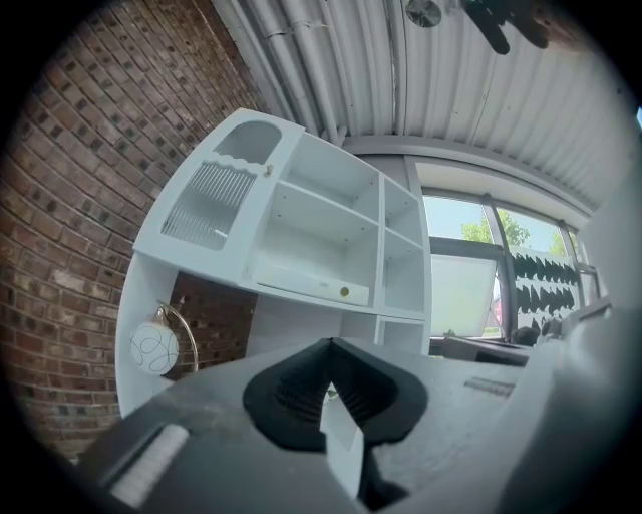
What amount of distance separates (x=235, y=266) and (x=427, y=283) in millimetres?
710

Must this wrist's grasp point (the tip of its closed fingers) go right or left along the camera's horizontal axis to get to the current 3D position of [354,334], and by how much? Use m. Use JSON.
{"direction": "right", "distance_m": 0.105}

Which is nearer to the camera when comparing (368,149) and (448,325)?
(448,325)

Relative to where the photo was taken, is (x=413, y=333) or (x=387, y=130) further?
(x=387, y=130)

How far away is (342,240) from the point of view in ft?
2.244

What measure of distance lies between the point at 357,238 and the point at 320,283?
1.098ft

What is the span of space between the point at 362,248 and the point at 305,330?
24.29 inches

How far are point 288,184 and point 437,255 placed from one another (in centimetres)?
129.2

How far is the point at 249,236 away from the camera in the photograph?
1.075 ft

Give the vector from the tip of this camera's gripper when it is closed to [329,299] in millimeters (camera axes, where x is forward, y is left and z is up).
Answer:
(278, -9, -54)

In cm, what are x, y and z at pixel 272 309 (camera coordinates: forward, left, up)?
(94.7, 33.7, -33.9)

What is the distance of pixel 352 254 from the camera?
651 mm

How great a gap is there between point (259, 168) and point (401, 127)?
4.928 feet

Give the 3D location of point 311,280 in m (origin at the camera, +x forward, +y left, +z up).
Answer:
(0.377, 0.030, -0.055)

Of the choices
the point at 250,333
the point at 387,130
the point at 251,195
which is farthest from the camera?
the point at 387,130

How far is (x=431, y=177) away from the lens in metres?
1.180

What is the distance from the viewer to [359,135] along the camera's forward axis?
124.0cm

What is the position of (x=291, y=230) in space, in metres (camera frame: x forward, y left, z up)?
(0.641, 0.138, 0.123)

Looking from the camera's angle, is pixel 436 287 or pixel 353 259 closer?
pixel 353 259

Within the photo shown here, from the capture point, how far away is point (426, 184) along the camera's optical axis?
1.275 meters

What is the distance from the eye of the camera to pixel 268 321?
36.28 inches

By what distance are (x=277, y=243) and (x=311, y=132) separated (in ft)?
3.293

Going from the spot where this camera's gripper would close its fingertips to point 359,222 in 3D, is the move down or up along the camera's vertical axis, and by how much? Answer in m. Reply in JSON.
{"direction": "up", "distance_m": 0.185}

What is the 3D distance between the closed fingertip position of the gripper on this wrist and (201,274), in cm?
32.8

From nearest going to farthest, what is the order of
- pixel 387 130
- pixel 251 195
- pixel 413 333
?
pixel 251 195
pixel 413 333
pixel 387 130

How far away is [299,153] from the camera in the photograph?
0.593 meters

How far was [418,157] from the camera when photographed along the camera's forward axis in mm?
1113
